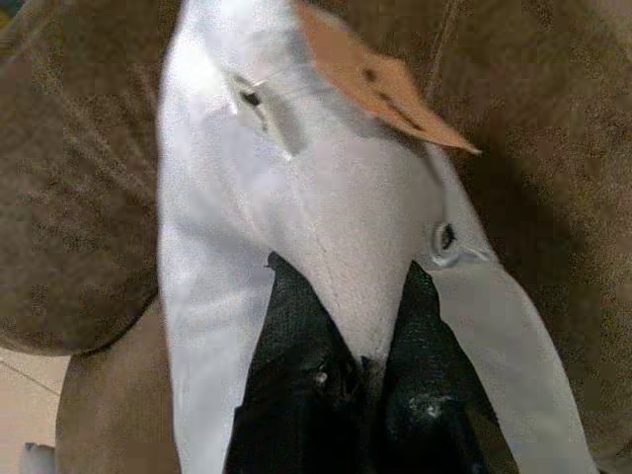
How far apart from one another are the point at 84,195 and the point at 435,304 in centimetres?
54.2

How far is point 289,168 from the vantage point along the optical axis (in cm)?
7.7

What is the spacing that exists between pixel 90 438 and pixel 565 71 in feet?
2.187

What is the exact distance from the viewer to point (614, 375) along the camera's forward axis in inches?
9.87

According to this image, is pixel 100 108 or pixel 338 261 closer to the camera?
pixel 338 261

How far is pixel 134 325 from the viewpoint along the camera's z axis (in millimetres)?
622

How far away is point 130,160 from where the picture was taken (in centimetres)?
48.7

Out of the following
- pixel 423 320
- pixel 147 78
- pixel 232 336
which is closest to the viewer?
pixel 423 320

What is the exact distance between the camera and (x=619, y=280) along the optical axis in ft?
0.780

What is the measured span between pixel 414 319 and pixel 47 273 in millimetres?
588

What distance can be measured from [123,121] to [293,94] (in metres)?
0.438

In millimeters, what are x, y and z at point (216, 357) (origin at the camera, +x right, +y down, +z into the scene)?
(-28, 35, 113)

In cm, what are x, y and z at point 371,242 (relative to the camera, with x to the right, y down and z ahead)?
(0.9, 0.2, 6.6)

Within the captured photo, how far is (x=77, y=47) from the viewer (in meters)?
0.430

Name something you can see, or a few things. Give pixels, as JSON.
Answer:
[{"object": "orange tag", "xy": [380, 83]}]

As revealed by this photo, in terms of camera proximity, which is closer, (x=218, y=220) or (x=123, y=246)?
(x=218, y=220)

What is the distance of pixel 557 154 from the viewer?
0.256m

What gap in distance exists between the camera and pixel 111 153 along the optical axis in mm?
483
